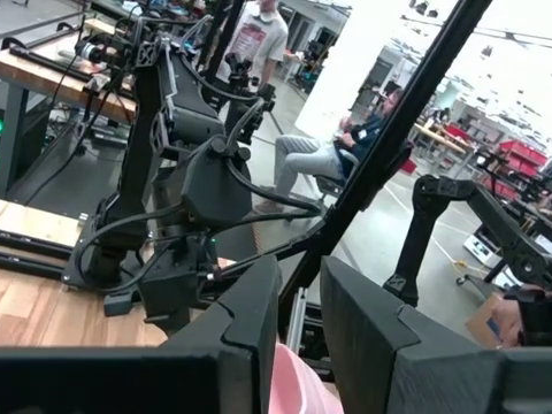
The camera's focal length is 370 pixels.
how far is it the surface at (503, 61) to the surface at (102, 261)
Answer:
5.61 metres
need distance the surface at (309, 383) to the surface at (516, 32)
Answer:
5.68 metres
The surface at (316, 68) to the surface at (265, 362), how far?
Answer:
5.83 metres
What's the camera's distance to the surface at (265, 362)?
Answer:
0.07 metres
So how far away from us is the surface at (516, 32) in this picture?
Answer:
4.64 metres
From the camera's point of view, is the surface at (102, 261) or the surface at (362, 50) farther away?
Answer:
the surface at (362, 50)
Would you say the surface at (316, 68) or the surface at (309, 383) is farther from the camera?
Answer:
the surface at (316, 68)
